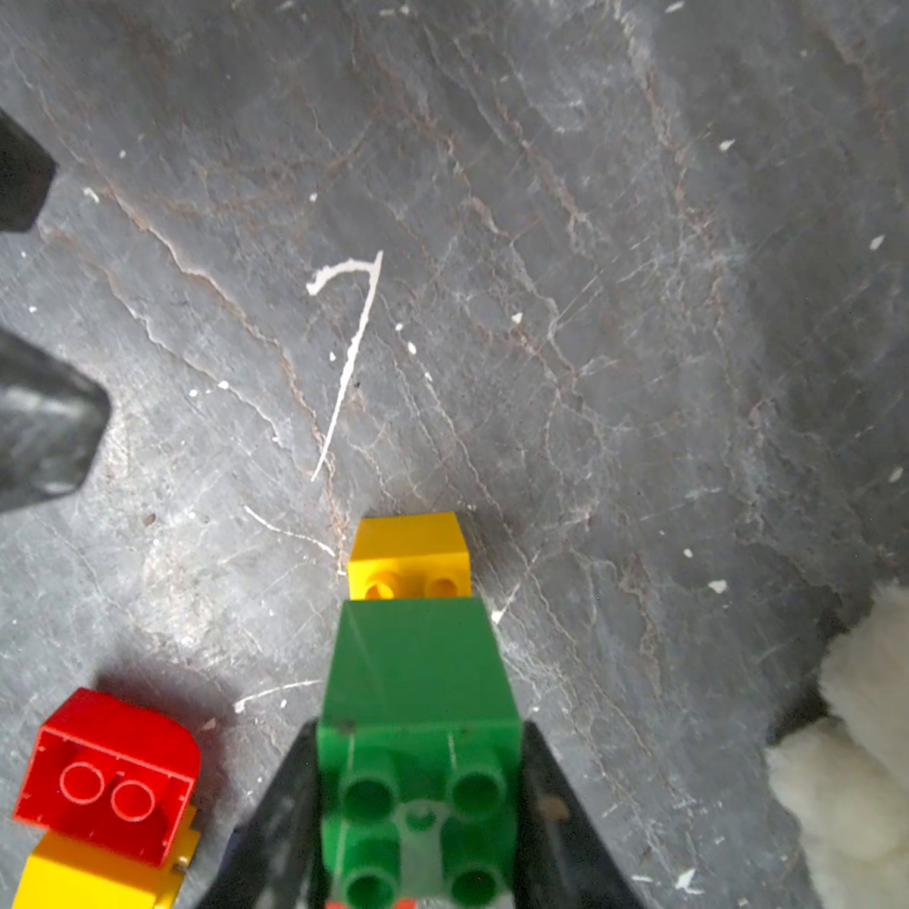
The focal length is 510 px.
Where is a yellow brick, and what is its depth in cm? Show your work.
Location: (410, 544)
Edges: (350, 559), (469, 554)
Size in pixels = √((469 - 350)² + (559 - 554)²) = 119 px
Real size ≈ 3.1 cm
Depth = focal length × real size / size in pixels = 510 × 3.1 / 119 = 13.3 cm
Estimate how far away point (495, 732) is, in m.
0.077
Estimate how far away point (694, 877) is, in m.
0.195
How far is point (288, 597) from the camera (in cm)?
16.9
